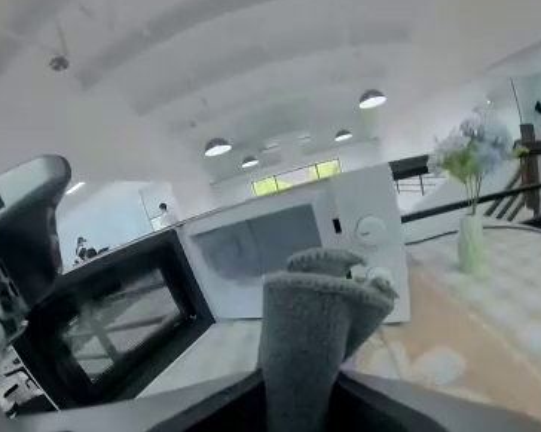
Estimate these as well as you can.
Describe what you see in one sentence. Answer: A gripper with grey, fabric-like fingers is in front of a white microwave with its dark door open, with a vase of flowers to the right and a bright room with hanging lamps behind.
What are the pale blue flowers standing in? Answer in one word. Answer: Vase
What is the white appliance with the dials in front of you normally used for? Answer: Heating food
depth from camera for the point @ [433, 367] Answer: 0.19 m.
